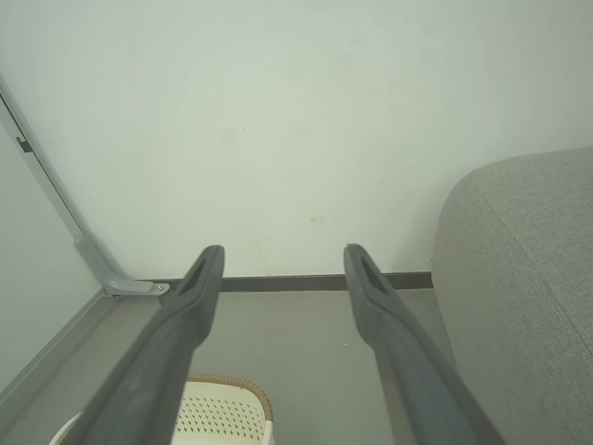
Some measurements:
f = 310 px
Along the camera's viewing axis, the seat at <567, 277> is 24.5 cm out.
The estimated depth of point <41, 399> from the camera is 62.1 cm.
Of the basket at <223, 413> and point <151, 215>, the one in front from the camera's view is the basket at <223, 413>.
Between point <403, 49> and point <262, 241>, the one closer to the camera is point <403, 49>.
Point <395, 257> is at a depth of 67.6 cm.
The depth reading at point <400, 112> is 52.0 cm.
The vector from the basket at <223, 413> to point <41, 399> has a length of 50.0 cm.
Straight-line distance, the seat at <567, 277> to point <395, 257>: 43.3 cm.
